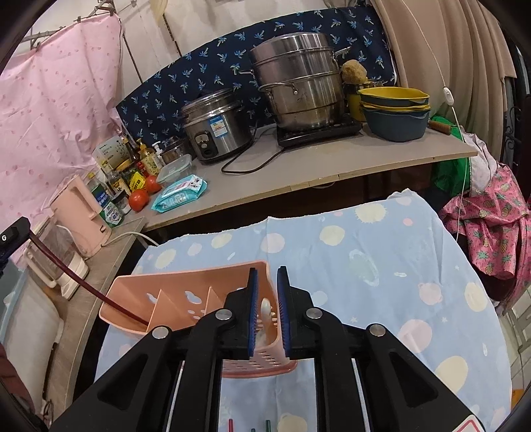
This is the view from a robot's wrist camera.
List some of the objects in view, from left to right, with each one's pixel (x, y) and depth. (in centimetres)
1. red tomato: [138, 199]; 66.7 cm
2. red tomato: [151, 185]; 74.2 cm
3. pink plastic basket: [176, 300]; 20.2 cm
4. clear plastic container: [181, 168]; 66.6 cm
5. blue wet wipes pack: [188, 189]; 56.6 cm
6. silver rice cooker: [216, 125]; 66.4 cm
7. stainless steel steamer pot: [298, 73]; 47.0 cm
8. black induction cooker: [347, 126]; 56.2 cm

